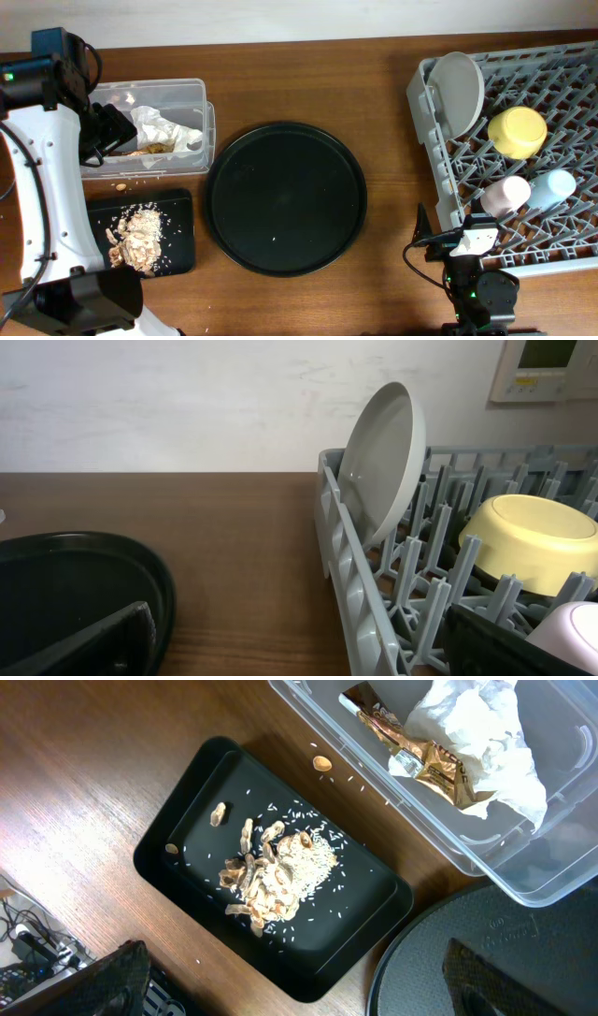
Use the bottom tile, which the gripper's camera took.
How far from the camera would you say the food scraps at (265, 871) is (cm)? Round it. Looks like 36 cm.
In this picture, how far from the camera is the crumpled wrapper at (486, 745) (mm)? 275 mm or so.
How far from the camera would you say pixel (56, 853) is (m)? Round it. I'd estimate 0.40 m.
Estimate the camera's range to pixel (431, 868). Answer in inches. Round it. 13 in, roughly.
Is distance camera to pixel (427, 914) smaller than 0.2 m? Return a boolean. False
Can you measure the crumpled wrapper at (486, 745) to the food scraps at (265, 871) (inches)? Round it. Looks like 10 in.
